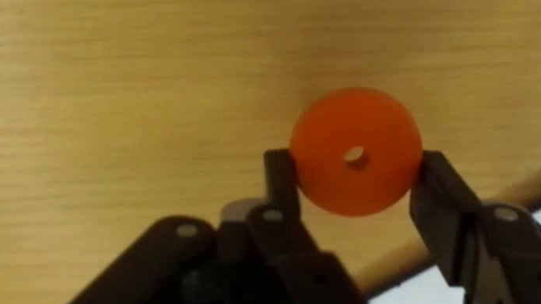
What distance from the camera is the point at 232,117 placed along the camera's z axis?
187mm

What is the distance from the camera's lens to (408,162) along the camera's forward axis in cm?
16.0

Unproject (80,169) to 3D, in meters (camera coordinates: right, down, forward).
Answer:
(-0.064, 0.006, 0.193)

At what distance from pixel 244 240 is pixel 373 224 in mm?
89

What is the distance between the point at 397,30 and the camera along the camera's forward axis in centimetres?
17.8

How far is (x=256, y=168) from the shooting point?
19.4 centimetres

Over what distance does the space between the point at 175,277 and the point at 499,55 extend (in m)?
0.129

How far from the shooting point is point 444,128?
0.625 feet

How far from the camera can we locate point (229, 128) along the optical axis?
0.619ft

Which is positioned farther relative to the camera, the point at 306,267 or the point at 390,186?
the point at 390,186

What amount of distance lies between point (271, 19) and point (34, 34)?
0.074 metres

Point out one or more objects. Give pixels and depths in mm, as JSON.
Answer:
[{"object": "orange token", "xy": [357, 187], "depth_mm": 161}]

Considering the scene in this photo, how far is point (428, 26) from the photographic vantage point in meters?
0.178

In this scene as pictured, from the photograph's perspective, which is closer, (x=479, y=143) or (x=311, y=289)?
(x=311, y=289)

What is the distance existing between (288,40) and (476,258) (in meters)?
0.086

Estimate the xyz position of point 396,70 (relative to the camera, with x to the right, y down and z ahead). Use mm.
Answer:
(40, -26, 183)

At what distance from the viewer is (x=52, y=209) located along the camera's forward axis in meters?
0.198

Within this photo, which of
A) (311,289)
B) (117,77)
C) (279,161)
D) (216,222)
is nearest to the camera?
(311,289)
